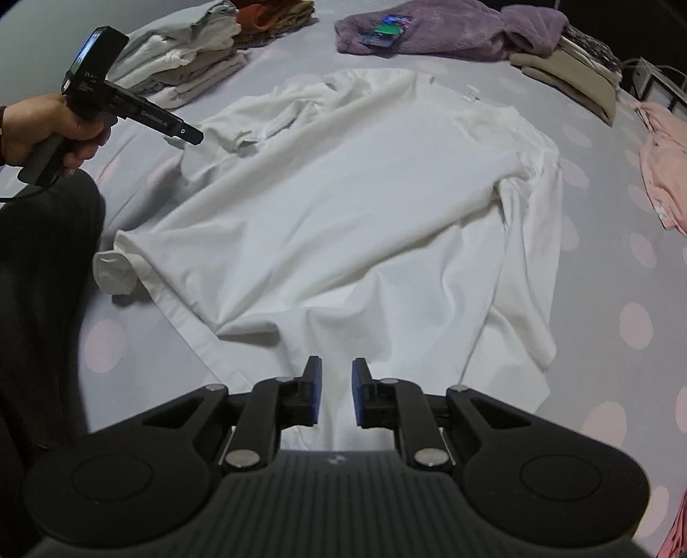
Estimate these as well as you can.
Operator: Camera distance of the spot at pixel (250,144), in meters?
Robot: Close to 0.393 meters.
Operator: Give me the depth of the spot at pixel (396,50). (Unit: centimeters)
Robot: About 53.7 centimeters from the camera.
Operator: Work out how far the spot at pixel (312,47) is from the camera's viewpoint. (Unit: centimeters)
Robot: Estimated at 56.1 centimeters.
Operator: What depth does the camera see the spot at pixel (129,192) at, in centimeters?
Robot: Its depth is about 37.4 centimeters.
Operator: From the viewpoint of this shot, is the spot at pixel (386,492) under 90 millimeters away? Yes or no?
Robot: Yes.
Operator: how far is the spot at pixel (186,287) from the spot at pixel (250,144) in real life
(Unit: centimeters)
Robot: Around 22.1 centimeters, point to point.
